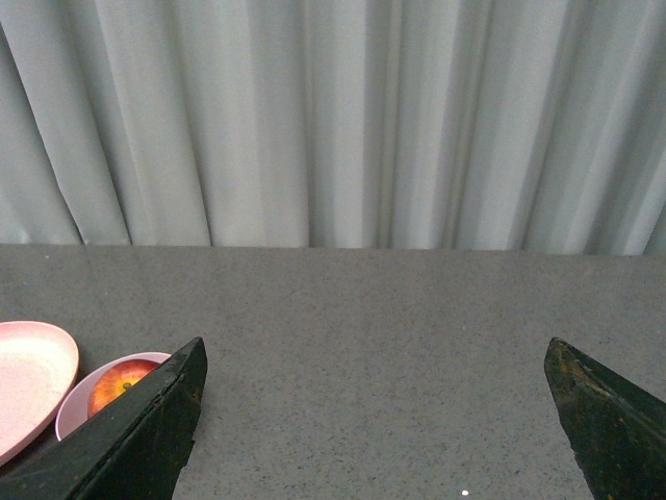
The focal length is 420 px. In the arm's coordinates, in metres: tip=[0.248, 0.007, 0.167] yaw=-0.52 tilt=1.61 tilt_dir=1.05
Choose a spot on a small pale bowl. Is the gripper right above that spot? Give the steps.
Small pale bowl: pixel (73, 414)
Where the gripper would land: below the picture
Gap right in the picture ≈ -0.261 m
Gap up in the picture ≈ 0.194 m
Picture right, in the arm's axes = (cos(yaw), sin(yaw)) = (cos(-0.52), sin(-0.52)) = (0.868, -0.497)
Picture up, in the arm's axes = (-sin(yaw), cos(yaw)) = (0.497, 0.868)
Move = gap right * picture right + gap up * picture up = -0.261 * (0.868, -0.497) + 0.194 * (0.497, 0.868) = (-0.130, 0.298) m
New position = tip + move = (0.248, 0.007) + (-0.130, 0.298) = (0.118, 0.305) m
Distance to move = sqrt((-0.130)^2 + 0.298^2) = 0.325 m
Lined up (within 0.02 m)? 0.325 >= 0.02, so no
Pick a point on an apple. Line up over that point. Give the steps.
Apple: pixel (128, 372)
Where the gripper would land: below the picture
Gap right in the picture ≈ -0.208 m
Gap up in the picture ≈ 0.215 m
Picture right, in the arm's axes = (cos(yaw), sin(yaw)) = (cos(-0.52), sin(-0.52)) = (0.868, -0.497)
Picture up, in the arm's axes = (-sin(yaw), cos(yaw)) = (0.497, 0.868)
Move = gap right * picture right + gap up * picture up = -0.208 * (0.868, -0.497) + 0.215 * (0.497, 0.868) = (-0.074, 0.290) m
New position = tip + move = (0.248, 0.007) + (-0.074, 0.290) = (0.174, 0.297) m
Distance to move = sqrt((-0.074)^2 + 0.290^2) = 0.299 m
Lined up already (within 0.02 m)? 0.299 >= 0.02, so no
